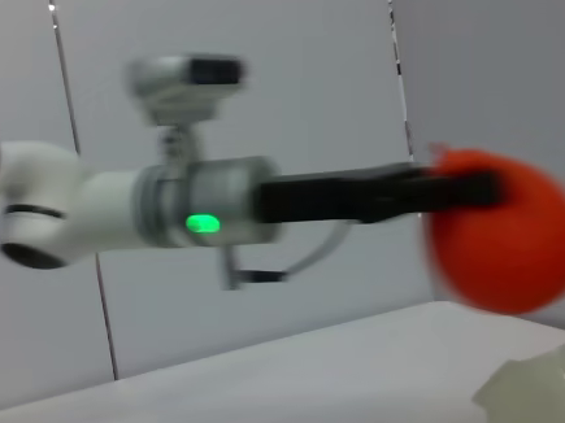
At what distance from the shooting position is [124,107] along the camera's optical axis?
85.3cm

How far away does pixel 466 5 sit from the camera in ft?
2.744

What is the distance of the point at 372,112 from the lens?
96.0cm

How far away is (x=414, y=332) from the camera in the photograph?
34.54 inches

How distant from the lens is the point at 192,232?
1.723ft

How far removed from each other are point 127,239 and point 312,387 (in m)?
0.278

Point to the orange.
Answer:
(504, 230)

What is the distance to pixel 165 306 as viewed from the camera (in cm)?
89.3

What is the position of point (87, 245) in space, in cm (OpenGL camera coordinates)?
(-14.1, -2.5, -56.5)

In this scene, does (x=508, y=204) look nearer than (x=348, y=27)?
Yes

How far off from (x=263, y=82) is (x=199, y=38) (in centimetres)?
9.0

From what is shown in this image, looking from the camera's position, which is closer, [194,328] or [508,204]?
[508,204]

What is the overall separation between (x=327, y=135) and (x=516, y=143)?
8.84 inches

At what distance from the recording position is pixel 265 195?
1.650 ft

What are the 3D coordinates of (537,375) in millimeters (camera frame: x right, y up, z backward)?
(170, -110, -542)

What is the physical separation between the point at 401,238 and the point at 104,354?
0.386 m

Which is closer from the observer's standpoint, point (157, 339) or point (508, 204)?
point (508, 204)

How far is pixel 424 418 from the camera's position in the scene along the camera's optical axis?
0.630m
